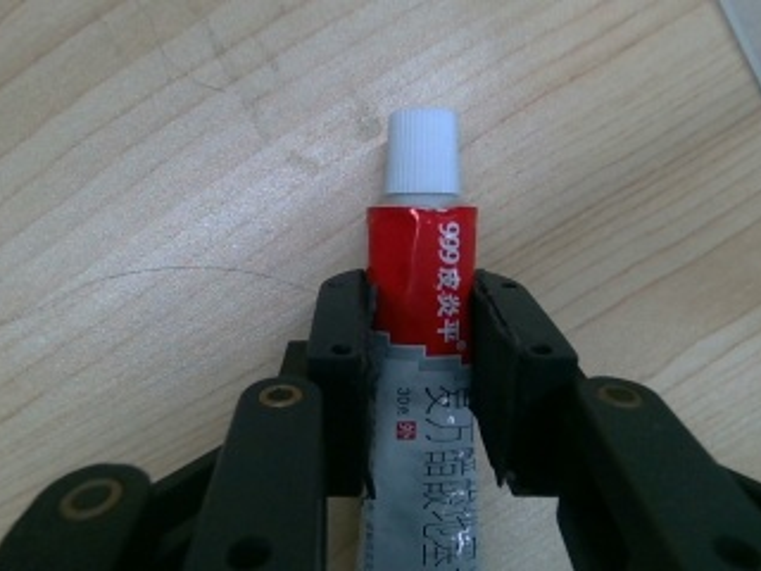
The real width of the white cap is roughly 0.012 m.
